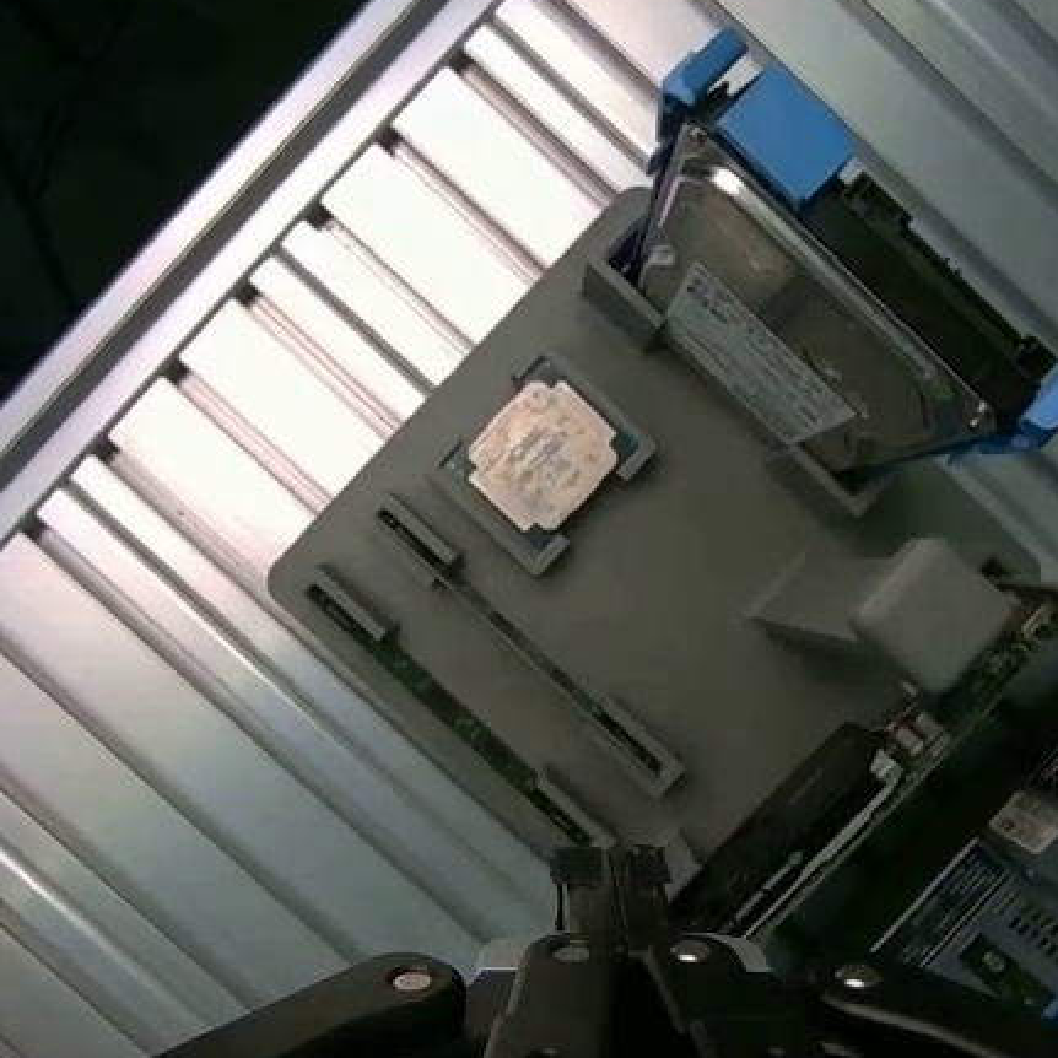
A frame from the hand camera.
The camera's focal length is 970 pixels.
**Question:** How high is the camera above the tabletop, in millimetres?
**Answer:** 370

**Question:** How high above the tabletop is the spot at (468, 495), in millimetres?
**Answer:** 18

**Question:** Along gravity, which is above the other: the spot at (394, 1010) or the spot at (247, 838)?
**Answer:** spot at (394, 1010)

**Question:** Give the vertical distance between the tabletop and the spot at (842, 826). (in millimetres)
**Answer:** 82

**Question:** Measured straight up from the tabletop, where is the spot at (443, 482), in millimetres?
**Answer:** 20

